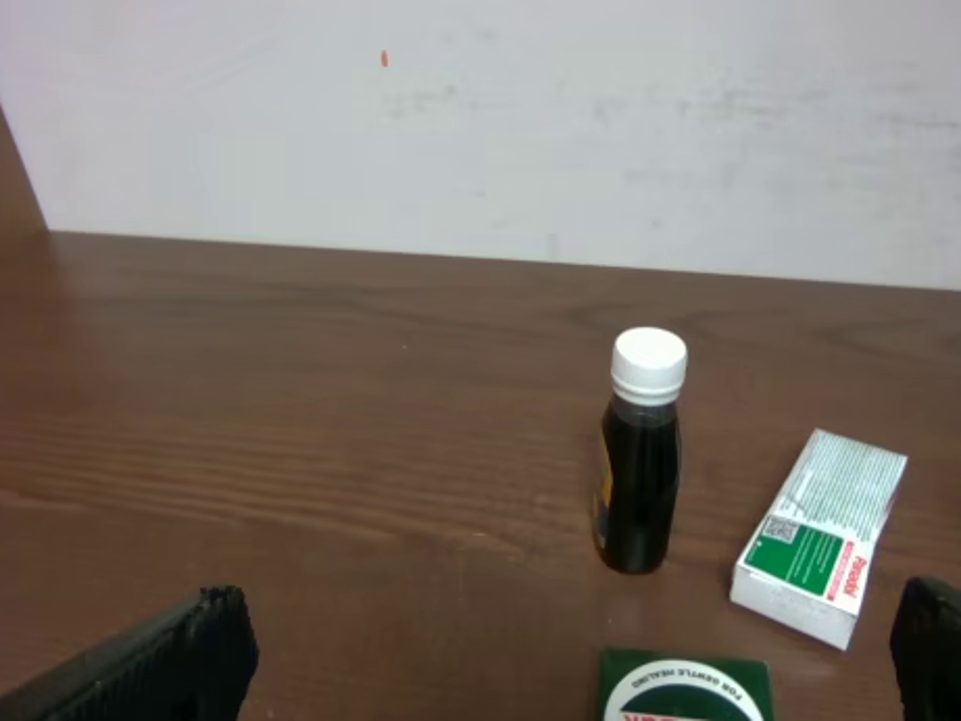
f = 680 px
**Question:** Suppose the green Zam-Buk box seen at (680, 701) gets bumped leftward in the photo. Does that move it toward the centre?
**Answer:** yes

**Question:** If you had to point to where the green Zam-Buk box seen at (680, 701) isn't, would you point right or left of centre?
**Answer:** left

